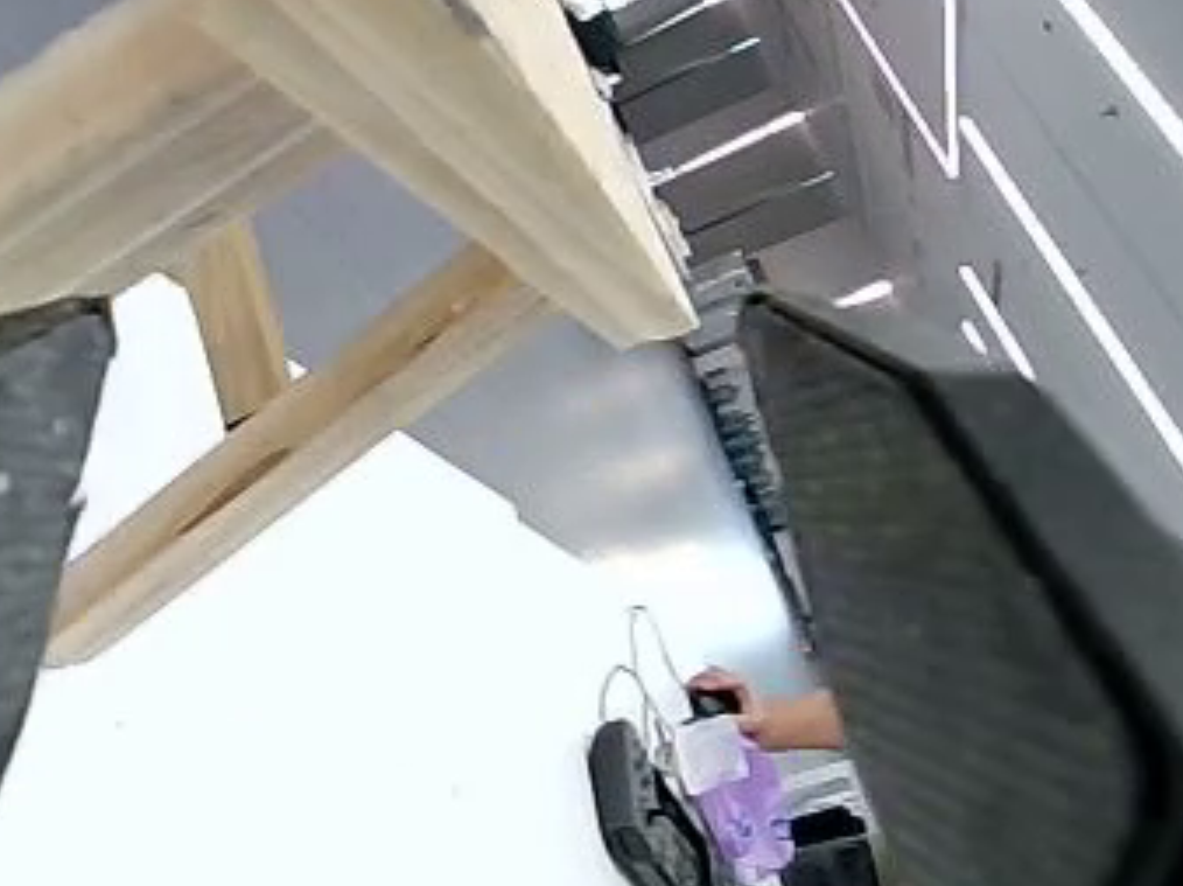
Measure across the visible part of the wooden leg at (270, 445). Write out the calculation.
Actual size ≈ 2.0 cm
Edges: (249, 418), (308, 492)
Apparent size = √((308 - 249)² + (492 - 418)²) = 95 px
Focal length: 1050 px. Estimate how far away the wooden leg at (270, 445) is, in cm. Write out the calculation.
Depth = focal length × actual size / apparent size = 1050 × 2.0 / 95 = 22.1 cm
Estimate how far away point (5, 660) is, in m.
0.078
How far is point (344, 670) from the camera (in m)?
0.480
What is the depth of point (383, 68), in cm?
9.6
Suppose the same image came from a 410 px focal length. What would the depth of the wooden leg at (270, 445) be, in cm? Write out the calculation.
Depth = focal length × actual size / apparent size = 410 × 2.0 / 95 = 8.6 cm
